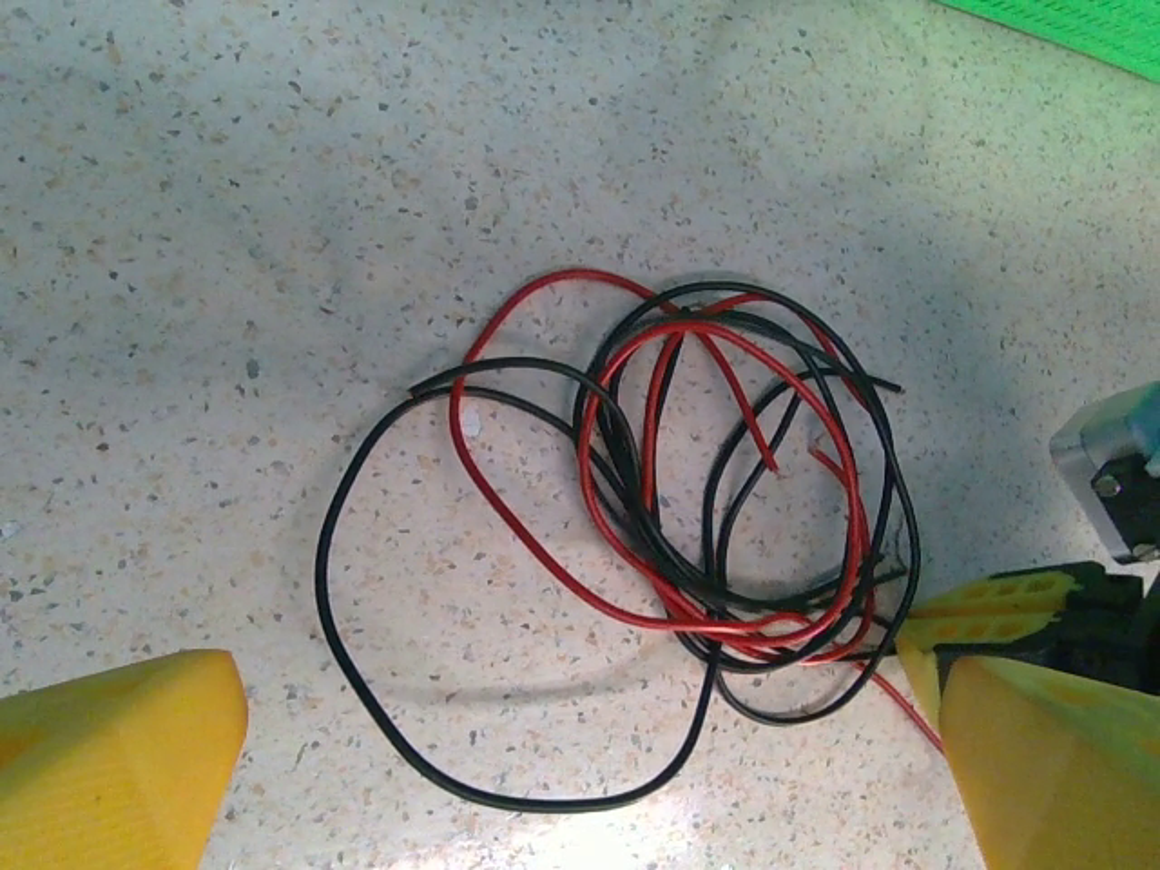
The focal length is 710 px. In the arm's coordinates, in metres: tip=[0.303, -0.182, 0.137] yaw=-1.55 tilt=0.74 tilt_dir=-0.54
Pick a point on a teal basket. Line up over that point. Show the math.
Teal basket: at (1113, 31)
Spot straight below the gripper: (404, 604)
Error right in the image ≈ 0.325 m
Error up in the image ≈ 0.264 m
Image right, in the arm's axes = (cos(yaw), sin(yaw)) = (cos(-1.55), sin(-1.55)) = (0.021, -1.000)
Image up, in the arm's axes = (-sin(yaw), cos(yaw)) = (1.000, 0.021)
Move = error right * image right + error up * image up = 0.325 * (0.021, -1.000) + 0.264 * (1.000, 0.021) = (0.271, -0.319) m
Target = tip + move = (0.303, -0.182) + (0.271, -0.319) = (0.574, -0.501) m
Distance to move = sqrt(0.271^2 + (-0.319)^2) = 0.419 m
Lined up before moving (within 0.02 m)? 0.419 >= 0.02, so no
